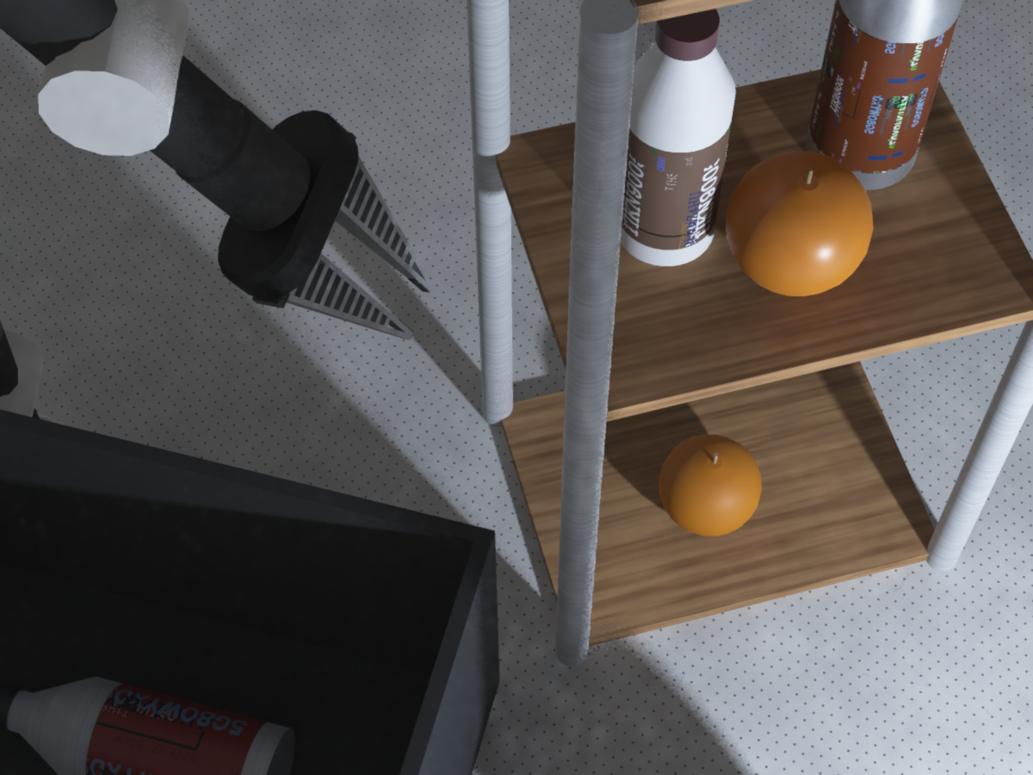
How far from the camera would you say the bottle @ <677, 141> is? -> ~87.3 cm
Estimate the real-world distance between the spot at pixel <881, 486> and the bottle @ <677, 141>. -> ~44.1 cm
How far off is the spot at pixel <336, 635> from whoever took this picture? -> ~115.1 cm
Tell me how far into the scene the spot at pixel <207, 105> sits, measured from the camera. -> ~84.5 cm
